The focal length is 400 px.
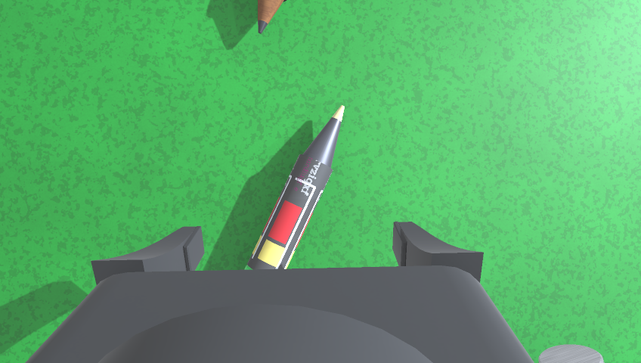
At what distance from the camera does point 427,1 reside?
205 mm

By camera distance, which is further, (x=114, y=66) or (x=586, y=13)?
(x=586, y=13)

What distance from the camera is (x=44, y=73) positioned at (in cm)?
18.7

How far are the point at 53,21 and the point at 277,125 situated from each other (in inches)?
4.59

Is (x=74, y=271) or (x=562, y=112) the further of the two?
(x=562, y=112)

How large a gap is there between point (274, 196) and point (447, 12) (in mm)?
130

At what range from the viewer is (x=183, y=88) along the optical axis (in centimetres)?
19.3

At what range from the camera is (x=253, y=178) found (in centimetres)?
19.4

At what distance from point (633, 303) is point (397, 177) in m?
0.14

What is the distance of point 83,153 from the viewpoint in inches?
7.39

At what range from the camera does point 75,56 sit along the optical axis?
0.620ft

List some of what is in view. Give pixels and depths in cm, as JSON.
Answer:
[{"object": "marker", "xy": [297, 200], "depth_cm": 17.8}]

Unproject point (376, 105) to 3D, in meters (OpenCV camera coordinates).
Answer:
(0.028, -0.038, 0.201)

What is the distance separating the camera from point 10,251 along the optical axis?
184 millimetres

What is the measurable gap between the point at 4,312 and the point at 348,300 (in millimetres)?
181

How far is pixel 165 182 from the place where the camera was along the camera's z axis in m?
0.19

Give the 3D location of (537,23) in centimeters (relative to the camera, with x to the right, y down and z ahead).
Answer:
(11.4, -8.3, 20.9)
